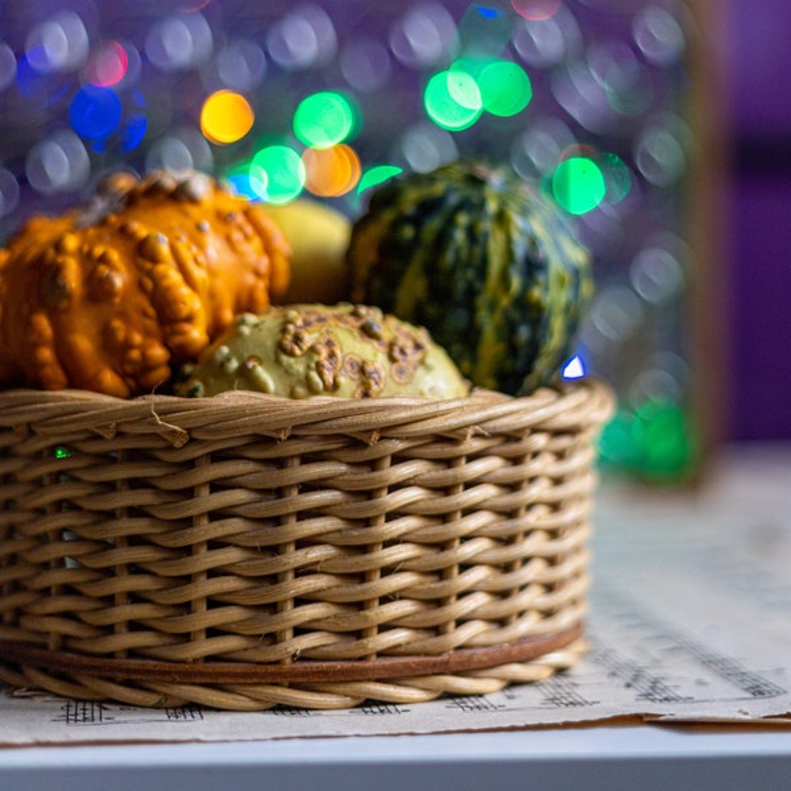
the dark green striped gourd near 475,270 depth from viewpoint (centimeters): 60.4
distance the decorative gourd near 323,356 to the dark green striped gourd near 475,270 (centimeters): 7.7
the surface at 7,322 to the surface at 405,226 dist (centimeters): 14.8
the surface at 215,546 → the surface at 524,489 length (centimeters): 10.7
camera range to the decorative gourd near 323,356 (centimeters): 55.9
